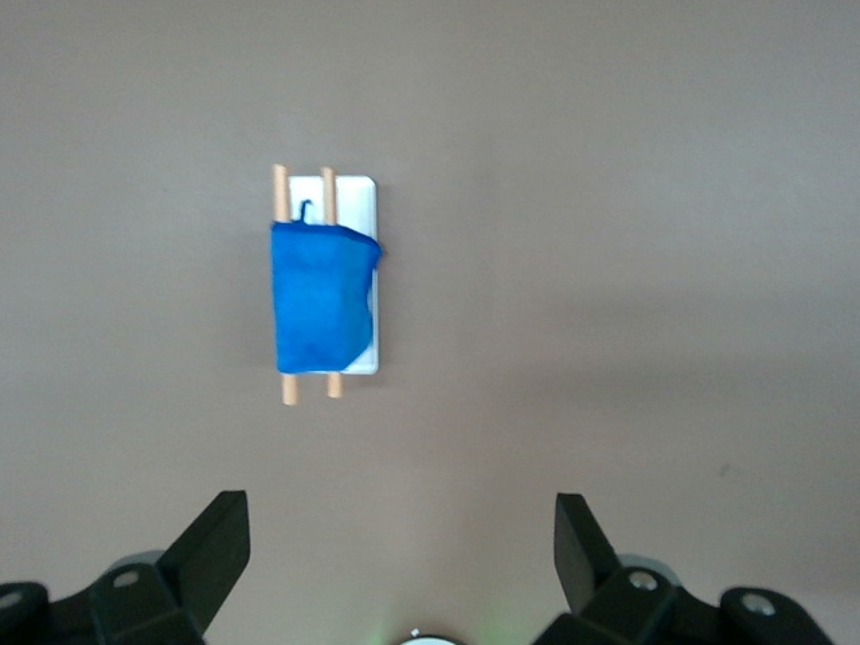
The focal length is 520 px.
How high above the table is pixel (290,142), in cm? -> 0.0 cm
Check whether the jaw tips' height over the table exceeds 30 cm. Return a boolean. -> true
